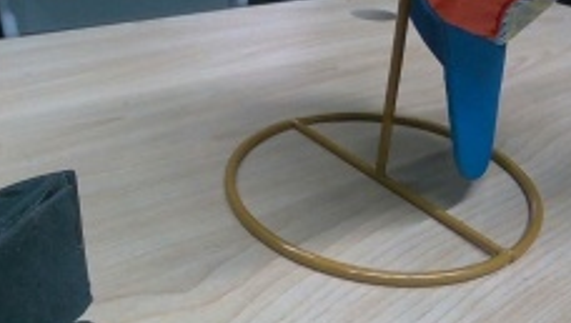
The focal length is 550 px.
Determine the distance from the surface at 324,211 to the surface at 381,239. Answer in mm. I get 32 mm.
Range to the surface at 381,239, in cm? That's 24.5 cm.
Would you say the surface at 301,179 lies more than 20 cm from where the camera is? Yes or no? yes
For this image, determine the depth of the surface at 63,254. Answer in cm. Maybe 8.6 cm.
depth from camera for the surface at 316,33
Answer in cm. Its depth is about 51.5 cm.
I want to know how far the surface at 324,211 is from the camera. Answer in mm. The camera is 262 mm from the surface at 324,211.
